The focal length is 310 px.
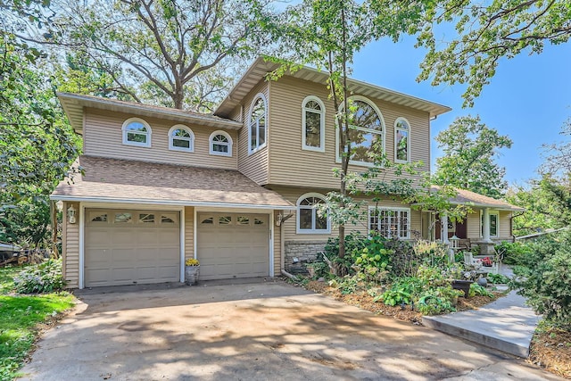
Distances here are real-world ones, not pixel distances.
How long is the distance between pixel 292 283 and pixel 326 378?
219 inches

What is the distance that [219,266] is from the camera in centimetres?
927

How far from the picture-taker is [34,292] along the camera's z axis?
7117 mm

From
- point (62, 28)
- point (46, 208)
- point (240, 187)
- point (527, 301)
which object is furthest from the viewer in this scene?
point (46, 208)

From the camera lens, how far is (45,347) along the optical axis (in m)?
4.17

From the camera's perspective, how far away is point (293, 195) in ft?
34.6

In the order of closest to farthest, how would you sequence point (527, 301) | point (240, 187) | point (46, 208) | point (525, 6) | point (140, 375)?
point (140, 375) < point (527, 301) < point (525, 6) < point (240, 187) < point (46, 208)

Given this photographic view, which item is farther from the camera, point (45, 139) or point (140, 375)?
point (45, 139)

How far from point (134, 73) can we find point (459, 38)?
17353mm

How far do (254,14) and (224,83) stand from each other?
11.9 metres

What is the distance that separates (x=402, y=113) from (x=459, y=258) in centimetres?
574

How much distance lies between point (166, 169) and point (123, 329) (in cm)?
607

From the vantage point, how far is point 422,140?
12430mm

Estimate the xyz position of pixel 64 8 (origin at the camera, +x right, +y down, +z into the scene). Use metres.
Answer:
(-9.84, -8.11, 13.70)

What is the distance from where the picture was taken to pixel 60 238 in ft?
47.1

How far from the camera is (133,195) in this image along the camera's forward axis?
7547mm

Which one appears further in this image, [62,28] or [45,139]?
[62,28]

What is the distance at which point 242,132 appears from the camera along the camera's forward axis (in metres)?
11.5

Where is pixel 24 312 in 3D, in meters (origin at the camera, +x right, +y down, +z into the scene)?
(-4.58, 2.15, 5.40)

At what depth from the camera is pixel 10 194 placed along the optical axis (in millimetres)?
4441

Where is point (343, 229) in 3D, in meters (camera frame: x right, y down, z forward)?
(1.68, 1.15, 8.98)

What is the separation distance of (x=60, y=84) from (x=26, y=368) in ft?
50.3

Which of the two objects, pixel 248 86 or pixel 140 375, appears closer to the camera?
pixel 140 375
